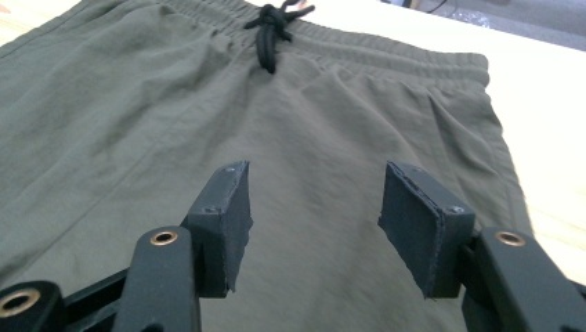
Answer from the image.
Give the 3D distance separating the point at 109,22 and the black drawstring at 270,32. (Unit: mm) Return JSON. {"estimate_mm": 173}
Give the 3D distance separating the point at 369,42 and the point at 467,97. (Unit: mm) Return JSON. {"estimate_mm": 93}
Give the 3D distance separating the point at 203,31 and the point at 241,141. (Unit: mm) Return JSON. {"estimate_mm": 134}
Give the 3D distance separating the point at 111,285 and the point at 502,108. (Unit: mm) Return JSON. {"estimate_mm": 265}
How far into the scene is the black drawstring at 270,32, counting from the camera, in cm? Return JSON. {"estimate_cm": 24.0}
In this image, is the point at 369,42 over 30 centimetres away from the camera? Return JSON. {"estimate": false}
